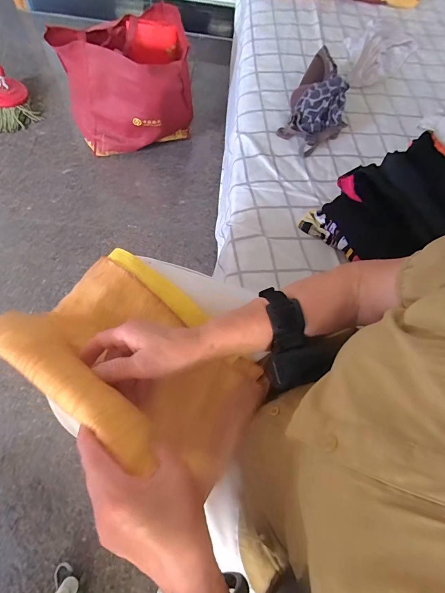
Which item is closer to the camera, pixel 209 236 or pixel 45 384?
pixel 45 384

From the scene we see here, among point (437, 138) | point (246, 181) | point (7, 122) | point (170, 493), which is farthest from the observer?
point (7, 122)

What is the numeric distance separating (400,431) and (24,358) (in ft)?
1.018

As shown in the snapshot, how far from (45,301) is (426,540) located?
0.962 m

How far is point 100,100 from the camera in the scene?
984 millimetres

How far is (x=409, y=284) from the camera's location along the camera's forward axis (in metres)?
0.280

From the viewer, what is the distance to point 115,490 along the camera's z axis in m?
0.239

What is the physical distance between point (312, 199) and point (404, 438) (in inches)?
20.72

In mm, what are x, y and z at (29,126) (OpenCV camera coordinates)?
(-748, -661, 1174)

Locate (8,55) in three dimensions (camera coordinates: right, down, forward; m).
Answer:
(-0.963, -1.085, 1.345)

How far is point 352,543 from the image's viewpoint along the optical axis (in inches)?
7.59

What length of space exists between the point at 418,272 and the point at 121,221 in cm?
94.3

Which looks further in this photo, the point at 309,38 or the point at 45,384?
the point at 309,38

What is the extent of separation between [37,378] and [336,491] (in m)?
0.260

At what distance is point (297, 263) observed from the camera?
58.3 centimetres

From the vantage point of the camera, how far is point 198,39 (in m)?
1.565

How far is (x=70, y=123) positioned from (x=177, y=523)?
1383 millimetres

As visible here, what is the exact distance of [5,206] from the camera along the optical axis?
1.021 m

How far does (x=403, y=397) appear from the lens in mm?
210

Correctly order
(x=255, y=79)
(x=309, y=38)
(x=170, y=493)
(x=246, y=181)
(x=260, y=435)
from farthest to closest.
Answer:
1. (x=309, y=38)
2. (x=255, y=79)
3. (x=246, y=181)
4. (x=260, y=435)
5. (x=170, y=493)

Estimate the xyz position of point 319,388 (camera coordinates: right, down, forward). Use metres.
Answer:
(0.078, 0.073, 0.267)

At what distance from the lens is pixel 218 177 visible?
3.689 ft

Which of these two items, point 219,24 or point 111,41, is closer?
point 111,41
